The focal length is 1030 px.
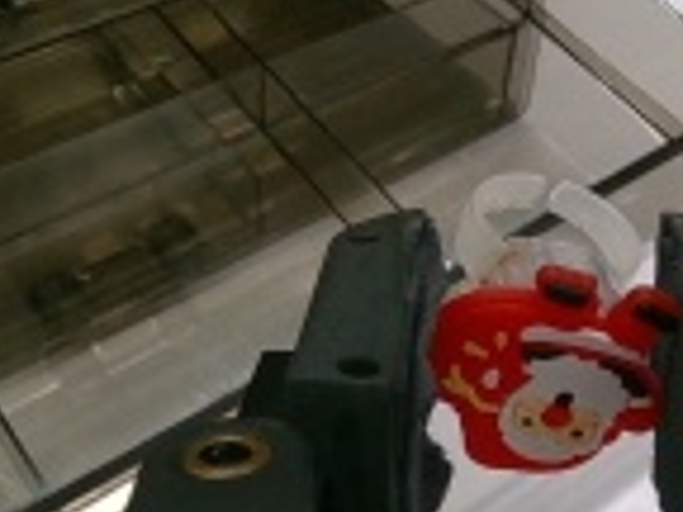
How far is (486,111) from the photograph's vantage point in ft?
0.86

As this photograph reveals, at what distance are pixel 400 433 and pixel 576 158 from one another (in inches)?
7.74

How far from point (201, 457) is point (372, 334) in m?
0.02

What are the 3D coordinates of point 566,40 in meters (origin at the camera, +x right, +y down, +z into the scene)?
(0.051, -0.049, 0.230)

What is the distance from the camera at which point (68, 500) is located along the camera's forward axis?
0.12m

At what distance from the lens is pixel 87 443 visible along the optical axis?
207 millimetres

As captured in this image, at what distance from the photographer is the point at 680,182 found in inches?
7.26

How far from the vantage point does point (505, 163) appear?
0.858 feet

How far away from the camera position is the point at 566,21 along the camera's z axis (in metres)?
0.23

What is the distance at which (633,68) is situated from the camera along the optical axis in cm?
21.6

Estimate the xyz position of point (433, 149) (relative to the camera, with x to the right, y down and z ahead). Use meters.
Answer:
(0.024, -0.027, 0.259)

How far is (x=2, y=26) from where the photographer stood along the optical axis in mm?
160

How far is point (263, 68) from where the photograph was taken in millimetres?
215

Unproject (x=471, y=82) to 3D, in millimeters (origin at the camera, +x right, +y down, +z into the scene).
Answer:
(33, -42, 253)
